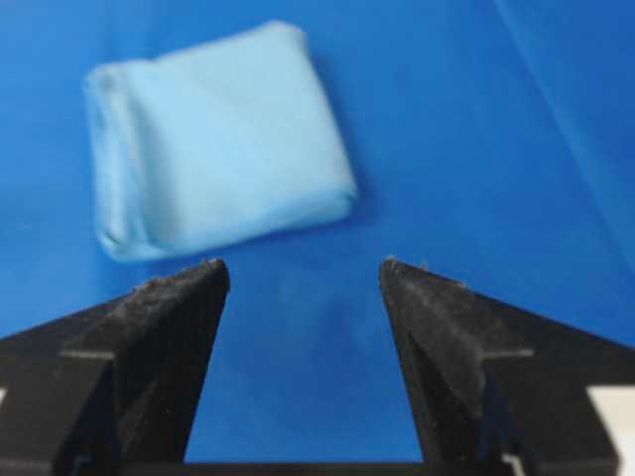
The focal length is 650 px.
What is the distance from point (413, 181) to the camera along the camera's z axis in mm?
382

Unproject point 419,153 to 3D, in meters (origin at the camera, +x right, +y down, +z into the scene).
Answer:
(0.064, -0.057, 0.393)

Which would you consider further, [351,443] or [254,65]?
[254,65]

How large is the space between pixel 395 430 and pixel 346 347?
0.048 metres

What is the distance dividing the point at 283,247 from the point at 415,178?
9.0 cm

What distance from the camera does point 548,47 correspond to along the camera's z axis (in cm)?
43.4

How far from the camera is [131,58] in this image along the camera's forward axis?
17.71 inches

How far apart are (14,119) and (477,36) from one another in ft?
1.040

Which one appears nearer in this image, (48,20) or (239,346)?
(239,346)

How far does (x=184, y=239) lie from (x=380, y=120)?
0.145m

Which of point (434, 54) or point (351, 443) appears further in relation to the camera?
point (434, 54)

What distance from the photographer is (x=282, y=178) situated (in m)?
0.379

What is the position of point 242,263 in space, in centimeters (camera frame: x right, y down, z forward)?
(-4.0, 0.9, 36.0)

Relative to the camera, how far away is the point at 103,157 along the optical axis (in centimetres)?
39.2

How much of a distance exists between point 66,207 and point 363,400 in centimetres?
21.1

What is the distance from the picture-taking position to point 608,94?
40.9 cm

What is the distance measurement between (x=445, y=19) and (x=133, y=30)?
0.732ft

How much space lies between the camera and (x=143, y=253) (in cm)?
36.0

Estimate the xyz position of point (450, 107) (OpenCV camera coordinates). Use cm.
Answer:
(8.7, -8.9, 41.1)

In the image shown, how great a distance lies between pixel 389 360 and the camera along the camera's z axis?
0.326 metres

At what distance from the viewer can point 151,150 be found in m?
0.387
